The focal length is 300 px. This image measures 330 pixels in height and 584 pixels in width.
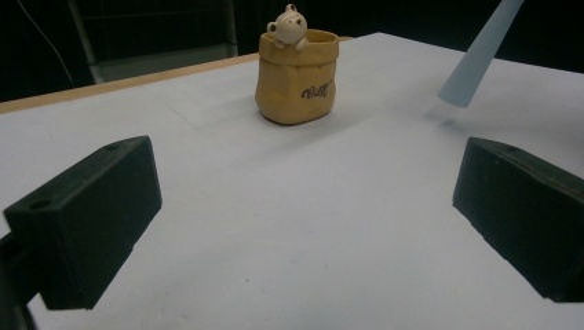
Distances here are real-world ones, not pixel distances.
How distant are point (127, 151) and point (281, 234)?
0.404 feet

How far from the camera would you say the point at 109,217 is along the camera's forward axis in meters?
0.066

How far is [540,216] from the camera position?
66 millimetres

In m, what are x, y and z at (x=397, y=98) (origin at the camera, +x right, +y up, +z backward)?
(0.129, 0.083, -0.367)

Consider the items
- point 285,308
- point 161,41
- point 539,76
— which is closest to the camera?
point 285,308

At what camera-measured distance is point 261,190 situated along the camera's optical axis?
0.713ft

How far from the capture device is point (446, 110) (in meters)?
0.340

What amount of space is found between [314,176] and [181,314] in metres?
0.131

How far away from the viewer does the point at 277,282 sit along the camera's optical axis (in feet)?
0.512

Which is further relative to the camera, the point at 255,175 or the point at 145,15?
the point at 145,15

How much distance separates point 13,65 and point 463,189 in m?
1.679

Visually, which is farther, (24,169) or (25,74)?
(25,74)

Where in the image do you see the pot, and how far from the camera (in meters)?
[296,79], 0.273 meters

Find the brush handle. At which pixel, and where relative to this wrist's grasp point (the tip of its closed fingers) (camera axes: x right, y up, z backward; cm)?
(478, 58), offset (16.3, 9.2, -16.0)

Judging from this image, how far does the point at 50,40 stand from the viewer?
1.265m

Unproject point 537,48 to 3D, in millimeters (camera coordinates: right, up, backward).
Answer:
(470, 225, -569)

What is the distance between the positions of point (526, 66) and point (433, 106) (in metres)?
0.272

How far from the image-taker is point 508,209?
0.074m

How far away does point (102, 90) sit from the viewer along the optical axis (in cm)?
41.4
